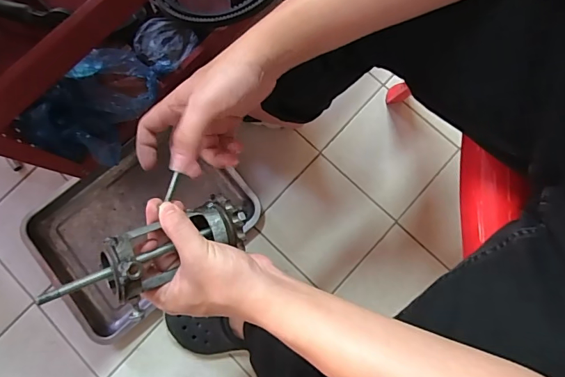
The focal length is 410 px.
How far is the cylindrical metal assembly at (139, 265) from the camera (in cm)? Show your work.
Edges: (39, 305), (241, 208)
True size ≈ 17.5 cm
Size in the image = √((241 - 39)² + (305 - 208)²) = 224 px
Distance = focal length · true size / size in the image = 410 · 17.5 / 224 = 32.0 cm
